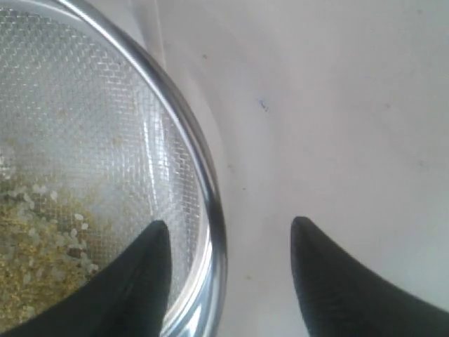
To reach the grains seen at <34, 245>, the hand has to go left.
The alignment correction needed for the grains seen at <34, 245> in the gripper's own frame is 9.3 centimetres left and 2.7 centimetres down.
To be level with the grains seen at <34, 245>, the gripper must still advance 4.4 centimetres.
